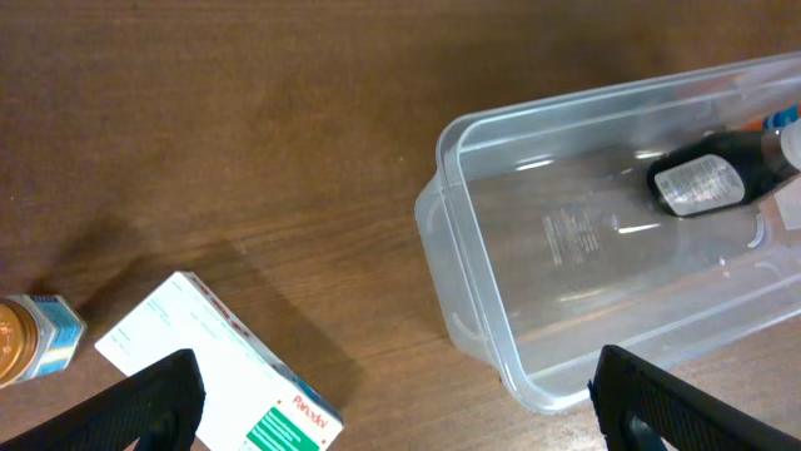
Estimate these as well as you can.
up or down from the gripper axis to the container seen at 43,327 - Down.
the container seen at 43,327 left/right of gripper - Left.
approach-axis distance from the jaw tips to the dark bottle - 17.2 cm.
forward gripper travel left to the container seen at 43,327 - 7.3 cm.
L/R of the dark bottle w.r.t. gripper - Right.
